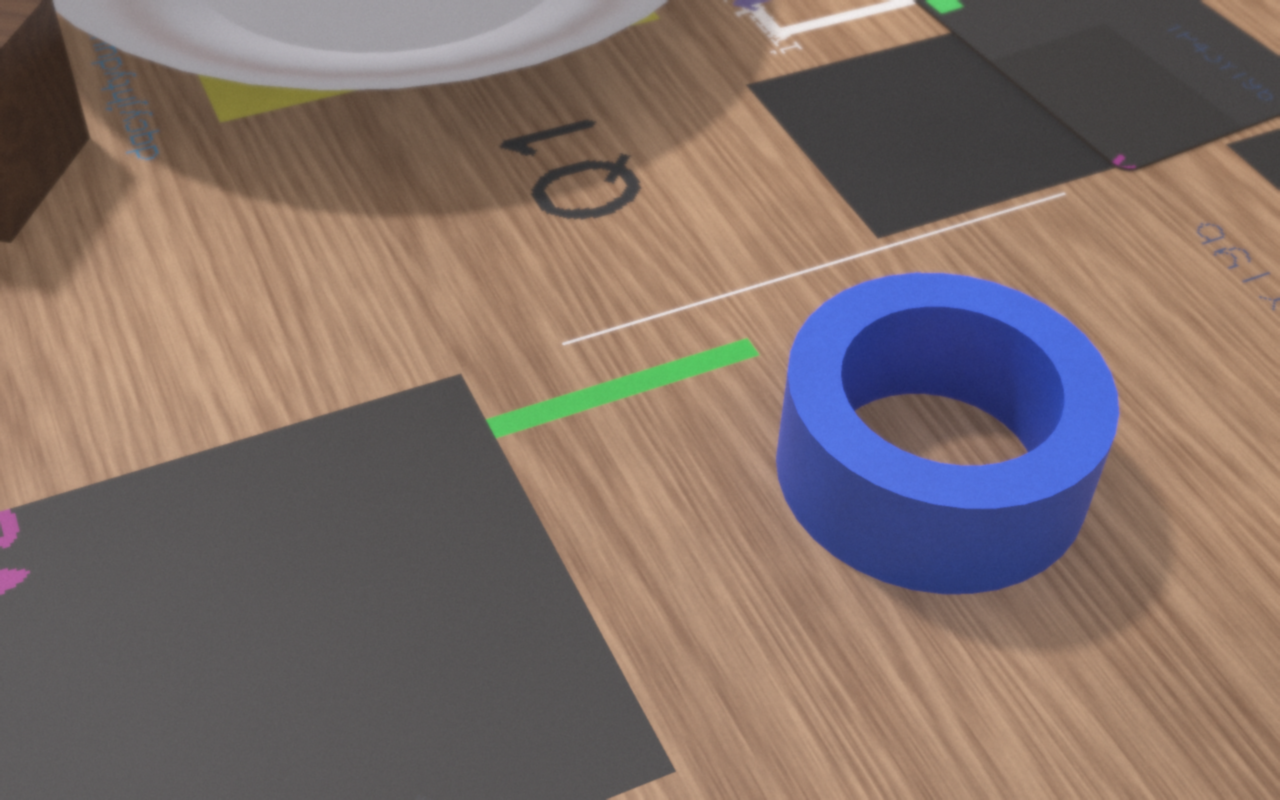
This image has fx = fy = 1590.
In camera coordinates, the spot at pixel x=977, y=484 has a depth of 21.4cm.
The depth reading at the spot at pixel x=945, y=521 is 21.4cm.
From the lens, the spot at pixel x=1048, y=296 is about 27.0cm away.
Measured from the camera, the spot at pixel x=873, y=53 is 31.8cm away.
